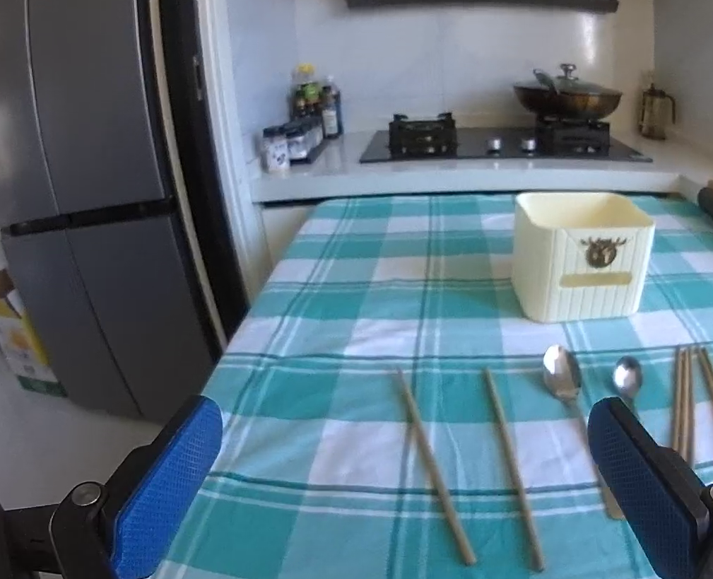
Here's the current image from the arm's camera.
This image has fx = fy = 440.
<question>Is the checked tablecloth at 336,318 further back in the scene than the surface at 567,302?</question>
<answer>yes</answer>
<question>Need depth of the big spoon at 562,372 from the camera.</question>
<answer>about 39.5 cm</answer>
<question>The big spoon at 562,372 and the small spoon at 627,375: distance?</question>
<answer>about 7.1 cm</answer>
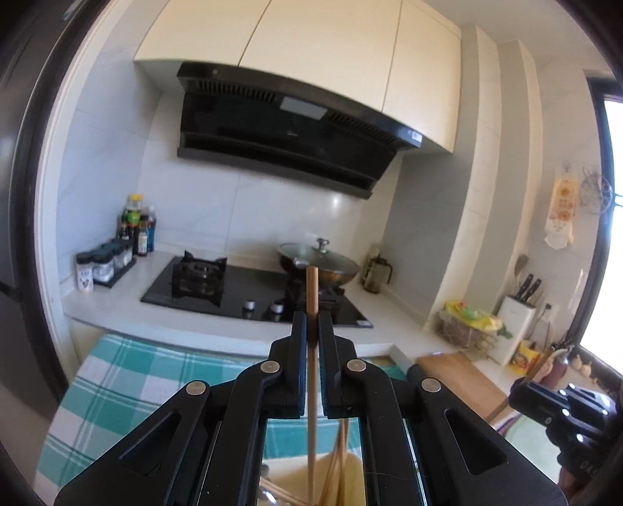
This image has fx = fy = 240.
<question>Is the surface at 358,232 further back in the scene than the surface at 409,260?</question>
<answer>yes</answer>
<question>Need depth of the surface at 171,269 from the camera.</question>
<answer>about 80.8 cm</answer>
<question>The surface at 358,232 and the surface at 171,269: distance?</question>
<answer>about 90.5 cm</answer>
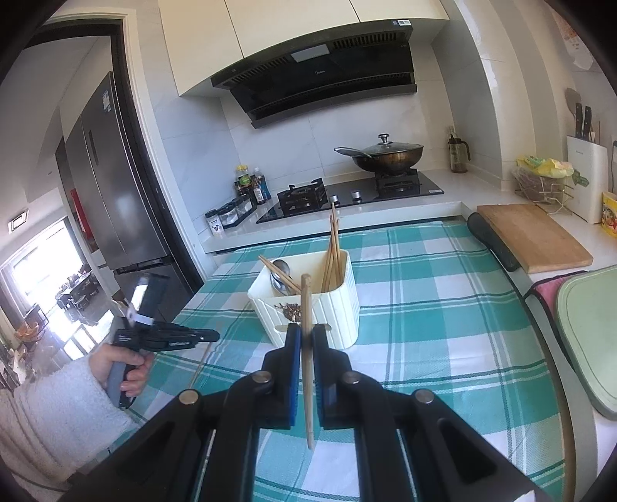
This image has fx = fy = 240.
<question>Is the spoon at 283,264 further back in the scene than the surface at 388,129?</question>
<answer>no</answer>
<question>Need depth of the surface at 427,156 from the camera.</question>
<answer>about 105.4 cm</answer>
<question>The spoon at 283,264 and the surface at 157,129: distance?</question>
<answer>about 84.1 cm</answer>
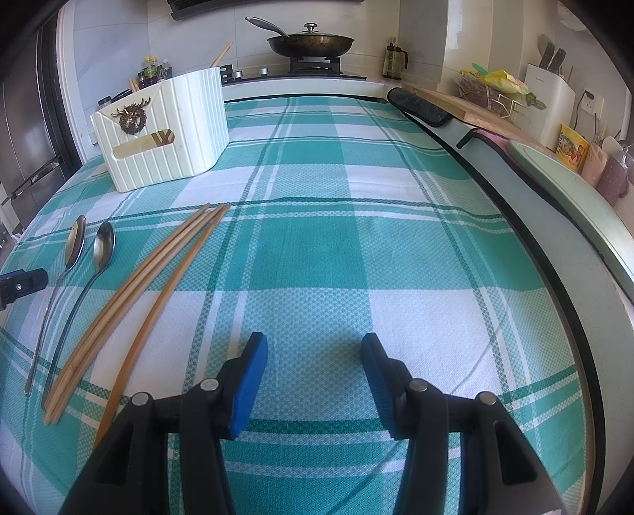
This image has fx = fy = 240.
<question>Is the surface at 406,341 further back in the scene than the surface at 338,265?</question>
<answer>no</answer>
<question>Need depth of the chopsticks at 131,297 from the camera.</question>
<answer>about 13.7 cm</answer>
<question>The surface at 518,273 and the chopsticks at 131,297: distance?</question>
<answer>about 30.4 cm</answer>
